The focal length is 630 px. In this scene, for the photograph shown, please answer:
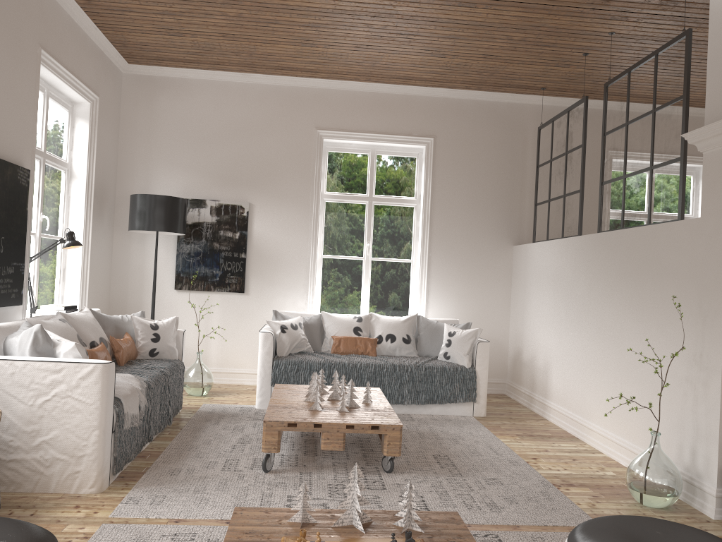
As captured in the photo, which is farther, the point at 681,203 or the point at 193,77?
the point at 193,77

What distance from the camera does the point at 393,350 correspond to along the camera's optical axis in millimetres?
5577

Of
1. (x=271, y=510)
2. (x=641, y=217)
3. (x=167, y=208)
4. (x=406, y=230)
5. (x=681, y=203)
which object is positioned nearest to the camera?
(x=271, y=510)

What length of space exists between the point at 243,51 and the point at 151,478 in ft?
12.6

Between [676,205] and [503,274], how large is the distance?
8.95ft

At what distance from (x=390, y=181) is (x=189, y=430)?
342cm

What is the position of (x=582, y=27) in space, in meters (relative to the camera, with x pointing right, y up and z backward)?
(1.67, 1.84, -4.73)

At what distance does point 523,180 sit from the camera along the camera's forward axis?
6.51 meters

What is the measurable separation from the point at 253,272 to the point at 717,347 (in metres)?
4.25

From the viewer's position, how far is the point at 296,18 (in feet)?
15.9

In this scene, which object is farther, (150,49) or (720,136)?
(150,49)

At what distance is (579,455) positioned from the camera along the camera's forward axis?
165 inches

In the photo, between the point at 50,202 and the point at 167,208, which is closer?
the point at 50,202

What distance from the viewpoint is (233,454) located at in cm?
379

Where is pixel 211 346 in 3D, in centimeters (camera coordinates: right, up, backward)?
(-149, -76, -623)

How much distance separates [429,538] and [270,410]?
190 centimetres

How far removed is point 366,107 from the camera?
638cm

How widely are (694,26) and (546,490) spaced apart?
3535 mm

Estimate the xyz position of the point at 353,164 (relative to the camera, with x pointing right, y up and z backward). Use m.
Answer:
(-0.08, 1.11, -6.57)

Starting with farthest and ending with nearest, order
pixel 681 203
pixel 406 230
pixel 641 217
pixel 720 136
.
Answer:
pixel 406 230 → pixel 641 217 → pixel 681 203 → pixel 720 136

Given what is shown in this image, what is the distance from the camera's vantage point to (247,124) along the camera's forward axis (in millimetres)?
6278

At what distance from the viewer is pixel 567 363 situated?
4.99 m

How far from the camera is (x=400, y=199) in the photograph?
21.6ft
